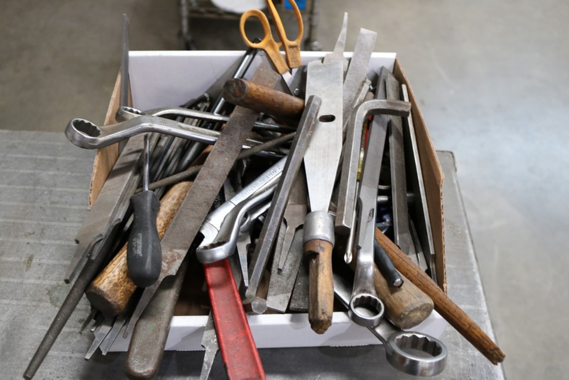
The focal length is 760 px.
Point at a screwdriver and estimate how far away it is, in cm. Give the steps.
Position in the image: (144, 230)
Edge pixels: (143, 286), (147, 134)
Size in pixels = √((147 − 143)² + (286 − 134)²) = 152 px
True size ≈ 16.3 cm
Distance = focal length × true size / size in pixels = 760 × 16.3 / 152 = 81.5 cm
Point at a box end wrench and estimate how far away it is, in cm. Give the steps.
Position in the image: (367, 219)
Edge pixels: (362, 325), (376, 100)
Size in pixels = √((376 − 362)² + (325 − 100)²) = 225 px
True size ≈ 25.9 cm
Distance = focal length × true size / size in pixels = 760 × 25.9 / 225 = 87.5 cm
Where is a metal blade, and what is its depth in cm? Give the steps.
Position in the image: (418, 192)
Edge pixels: (403, 84), (435, 281)
Size in pixels = √((435 − 403)² + (281 − 84)²) = 200 px
True size ≈ 25.4 cm
Distance = focal length × true size / size in pixels = 760 × 25.4 / 200 = 96.5 cm
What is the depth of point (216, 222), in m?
0.903
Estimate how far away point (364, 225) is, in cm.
88.3
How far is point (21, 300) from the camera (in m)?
0.952
